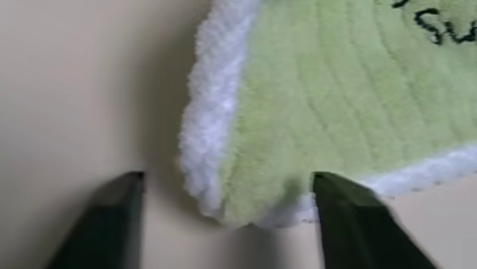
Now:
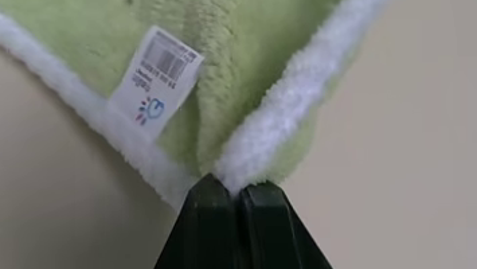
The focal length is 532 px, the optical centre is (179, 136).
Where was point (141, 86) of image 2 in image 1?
out of view
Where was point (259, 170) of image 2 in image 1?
moved
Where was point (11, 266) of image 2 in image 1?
out of view
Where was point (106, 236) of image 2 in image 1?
out of view
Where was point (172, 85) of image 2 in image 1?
out of view
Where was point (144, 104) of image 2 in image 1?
out of view
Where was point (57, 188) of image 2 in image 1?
out of view
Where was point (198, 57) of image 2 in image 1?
out of view
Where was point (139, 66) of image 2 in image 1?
out of view
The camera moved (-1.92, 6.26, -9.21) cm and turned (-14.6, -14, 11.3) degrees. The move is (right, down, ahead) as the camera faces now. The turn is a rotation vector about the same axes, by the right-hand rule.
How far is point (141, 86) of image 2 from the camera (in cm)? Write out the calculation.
Same point in image 1: out of view, so can't triangulate
Depth ≈ 16.2 cm
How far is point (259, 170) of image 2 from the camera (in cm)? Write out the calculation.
Same point in image 1: it moved, so can't triangulate
Depth ≈ 11.5 cm
